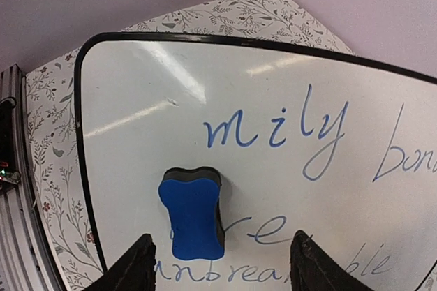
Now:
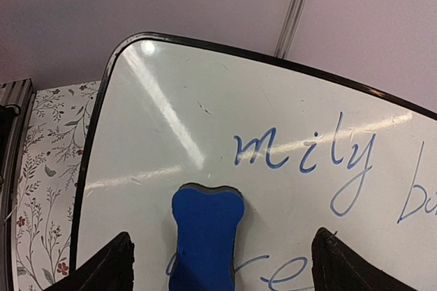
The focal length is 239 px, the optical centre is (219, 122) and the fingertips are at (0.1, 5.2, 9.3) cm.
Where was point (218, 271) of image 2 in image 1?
[207, 240]
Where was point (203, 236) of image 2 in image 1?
[189, 215]
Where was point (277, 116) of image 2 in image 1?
[242, 98]
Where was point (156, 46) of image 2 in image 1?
[114, 46]
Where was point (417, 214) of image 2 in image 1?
[394, 172]
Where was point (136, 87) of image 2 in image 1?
[105, 91]
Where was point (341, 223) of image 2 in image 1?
[314, 187]
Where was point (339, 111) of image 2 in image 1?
[307, 84]
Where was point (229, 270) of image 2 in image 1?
[216, 237]
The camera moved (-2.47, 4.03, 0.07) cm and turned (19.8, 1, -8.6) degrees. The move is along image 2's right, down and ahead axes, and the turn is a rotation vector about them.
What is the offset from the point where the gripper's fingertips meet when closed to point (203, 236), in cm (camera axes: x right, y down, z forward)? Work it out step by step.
In image 1: (189, 215)
Lens distortion: significant, but it mostly cancels in the depth
Without the rotation = (189, 215) rotated by (-19.8, -1, 8.6) degrees = (153, 322)
Disparity in y = 322 - 236 = 86 px
Pixels from centre = 322 - 122 = 200 px
Depth = (focal length * move down - pixels from centre * move ahead) / disparity = (239 * 4.03 - 200 * 0.07) / 86 = (963.17 - 14) / 86 = 949.17 / 86 = 11.0 cm
Right of the camera: about -0.8 cm
Down from the camera: about 5.7 cm
Offset = (right, down, depth) - fingertips = (-0.8, 5.7, 11.0) - (0.1, 5.2, 9.3) = (-0.9, 0.5, 1.7) cm
Between the fingers? maybe
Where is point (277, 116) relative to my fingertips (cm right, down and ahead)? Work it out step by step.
In image 1: (242, 98)
Lens distortion: small
Without the rotation = (242, 98) rotated by (-19.8, -1, 8.6) degrees = (235, 185)
Disparity in y = 185 - 116 = 69 px
Pixels from centre = 185 - 122 = 63 px
Depth = (focal length * move down - pixels from centre * move ahead) / disparity = (239 * 4.03 - 63 * 0.07) / 69 = (963.17 - 4.41) / 69 = 958.76 / 69 = 13.9 cm
Right of the camera = (x - centre x) * depth / focal length = (277 - 219) * 13.9 / 239 = 3.4 cm
Down from the camera = (y - centre y) * depth / focal length = (116 - 122) * 13.9 / 239 = -0.3 cm
Offset = (right, down, depth) - fingertips = (3.4, -0.3, 13.9) - (0.1, 5.2, 9.3) = (3.3, -5.5, 4.6) cm
Between the fingers? no
